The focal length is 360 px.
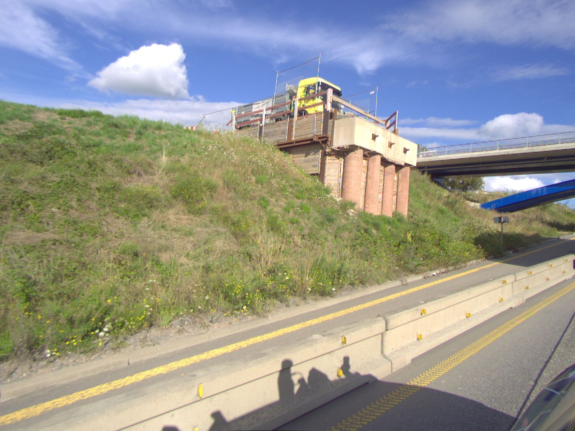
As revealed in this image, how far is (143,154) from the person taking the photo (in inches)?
471

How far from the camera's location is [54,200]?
819 centimetres

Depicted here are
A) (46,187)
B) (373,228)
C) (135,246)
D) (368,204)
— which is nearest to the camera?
(135,246)

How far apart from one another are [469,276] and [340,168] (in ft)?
30.4

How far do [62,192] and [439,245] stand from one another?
10.3m

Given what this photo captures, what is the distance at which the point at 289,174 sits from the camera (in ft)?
54.4

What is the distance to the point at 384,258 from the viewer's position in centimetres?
879

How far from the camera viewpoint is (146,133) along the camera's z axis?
1395 cm

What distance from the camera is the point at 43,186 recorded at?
839cm

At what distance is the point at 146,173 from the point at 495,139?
122 ft

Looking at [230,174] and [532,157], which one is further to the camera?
[532,157]

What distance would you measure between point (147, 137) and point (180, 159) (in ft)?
8.04

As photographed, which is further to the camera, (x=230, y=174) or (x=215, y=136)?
(x=215, y=136)

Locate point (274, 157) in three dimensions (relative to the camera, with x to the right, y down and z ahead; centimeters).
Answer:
(-65, -273, 1724)

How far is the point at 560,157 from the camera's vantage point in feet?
116

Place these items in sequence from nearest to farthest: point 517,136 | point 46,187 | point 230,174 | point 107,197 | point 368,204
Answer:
point 46,187 < point 107,197 < point 230,174 < point 368,204 < point 517,136

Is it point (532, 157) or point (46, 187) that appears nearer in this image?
point (46, 187)

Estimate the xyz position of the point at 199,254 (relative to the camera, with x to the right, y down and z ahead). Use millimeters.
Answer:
(-2094, 887, 8420)

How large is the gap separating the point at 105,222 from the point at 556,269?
10.5 metres

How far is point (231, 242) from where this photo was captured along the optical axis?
9.35 meters

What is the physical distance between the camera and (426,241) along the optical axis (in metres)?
10.5

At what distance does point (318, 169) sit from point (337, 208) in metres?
3.08

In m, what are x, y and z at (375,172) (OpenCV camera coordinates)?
(4.31, -2.02, 17.76)
